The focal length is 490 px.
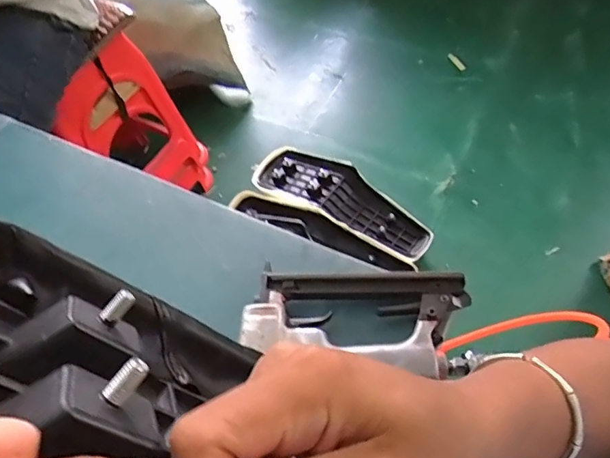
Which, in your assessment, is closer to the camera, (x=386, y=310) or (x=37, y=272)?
(x=37, y=272)

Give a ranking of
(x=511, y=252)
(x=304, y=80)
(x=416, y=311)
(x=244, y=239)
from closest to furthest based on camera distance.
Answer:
(x=416, y=311) < (x=244, y=239) < (x=511, y=252) < (x=304, y=80)

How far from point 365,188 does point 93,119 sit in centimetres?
70.1

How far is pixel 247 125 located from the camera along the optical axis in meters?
1.61

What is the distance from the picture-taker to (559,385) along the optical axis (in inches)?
9.39

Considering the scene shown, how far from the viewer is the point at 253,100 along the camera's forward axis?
69.93 inches

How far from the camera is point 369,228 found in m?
1.33

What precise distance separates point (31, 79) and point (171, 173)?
52.2 centimetres

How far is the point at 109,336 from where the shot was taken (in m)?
0.17

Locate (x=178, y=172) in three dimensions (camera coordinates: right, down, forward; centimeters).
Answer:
(-36.1, -16.0, 140.0)

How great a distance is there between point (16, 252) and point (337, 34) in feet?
6.18

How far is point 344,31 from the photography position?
188.5 centimetres

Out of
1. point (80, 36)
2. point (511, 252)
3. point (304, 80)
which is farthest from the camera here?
point (304, 80)

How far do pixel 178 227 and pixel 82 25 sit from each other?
27.74 inches

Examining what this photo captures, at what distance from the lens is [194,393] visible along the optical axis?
22.7 cm

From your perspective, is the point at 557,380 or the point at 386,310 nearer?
the point at 557,380

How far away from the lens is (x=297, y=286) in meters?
0.43

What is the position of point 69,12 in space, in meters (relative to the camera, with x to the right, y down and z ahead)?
(-0.455, -0.417, 0.964)

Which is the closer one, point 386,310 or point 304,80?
point 386,310

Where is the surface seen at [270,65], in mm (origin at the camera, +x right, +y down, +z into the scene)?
(-128, -605, 1838)

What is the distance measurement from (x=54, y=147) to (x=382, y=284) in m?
0.44

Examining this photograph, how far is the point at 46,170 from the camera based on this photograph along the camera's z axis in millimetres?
597

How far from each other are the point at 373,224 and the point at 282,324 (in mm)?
964
